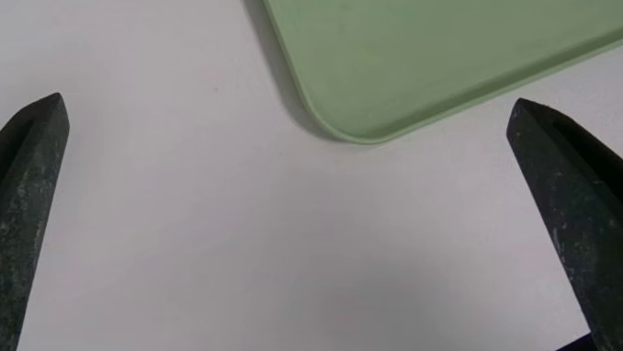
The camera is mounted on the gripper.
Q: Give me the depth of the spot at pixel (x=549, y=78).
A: 34.0 centimetres
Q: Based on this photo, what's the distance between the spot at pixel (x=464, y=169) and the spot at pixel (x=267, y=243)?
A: 11.2 centimetres
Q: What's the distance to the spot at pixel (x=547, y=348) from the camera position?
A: 33.8 centimetres
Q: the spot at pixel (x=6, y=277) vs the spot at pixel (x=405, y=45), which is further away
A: the spot at pixel (x=405, y=45)
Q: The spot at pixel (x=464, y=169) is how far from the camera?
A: 32.5 centimetres
